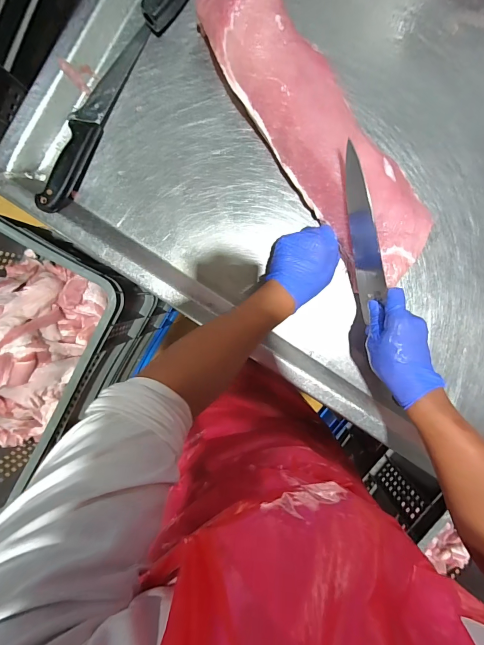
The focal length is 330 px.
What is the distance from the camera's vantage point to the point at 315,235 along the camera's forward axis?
1.447 ft

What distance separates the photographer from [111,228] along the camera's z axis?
0.477 metres

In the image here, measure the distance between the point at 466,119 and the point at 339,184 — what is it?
0.783 ft

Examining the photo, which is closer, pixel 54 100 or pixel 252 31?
pixel 252 31

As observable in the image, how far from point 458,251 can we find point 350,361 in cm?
23.6

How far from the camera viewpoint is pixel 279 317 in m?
0.417

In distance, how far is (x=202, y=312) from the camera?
1.587ft

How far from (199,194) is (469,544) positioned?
536 millimetres

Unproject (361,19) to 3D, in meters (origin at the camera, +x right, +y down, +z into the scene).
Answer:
(0.169, -0.430, 0.463)

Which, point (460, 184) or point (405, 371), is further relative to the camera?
point (460, 184)

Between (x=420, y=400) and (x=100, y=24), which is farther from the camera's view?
(x=100, y=24)

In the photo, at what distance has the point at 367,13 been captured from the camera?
0.463m

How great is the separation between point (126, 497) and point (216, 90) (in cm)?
52.3

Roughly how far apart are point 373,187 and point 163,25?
14.18 inches

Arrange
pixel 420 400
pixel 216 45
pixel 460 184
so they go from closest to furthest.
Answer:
pixel 420 400, pixel 216 45, pixel 460 184

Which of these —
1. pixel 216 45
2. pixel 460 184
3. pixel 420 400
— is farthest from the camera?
pixel 460 184

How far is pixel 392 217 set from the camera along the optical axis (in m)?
0.450

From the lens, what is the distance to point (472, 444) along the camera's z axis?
349mm

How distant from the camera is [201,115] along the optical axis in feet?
1.564

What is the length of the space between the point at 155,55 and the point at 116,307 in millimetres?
394

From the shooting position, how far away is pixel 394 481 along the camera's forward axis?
80.5 cm

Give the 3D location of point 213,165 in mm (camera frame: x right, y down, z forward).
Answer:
(-43, -232, 483)

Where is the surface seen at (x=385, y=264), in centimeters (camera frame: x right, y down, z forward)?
(20.1, -8.2, 45.7)
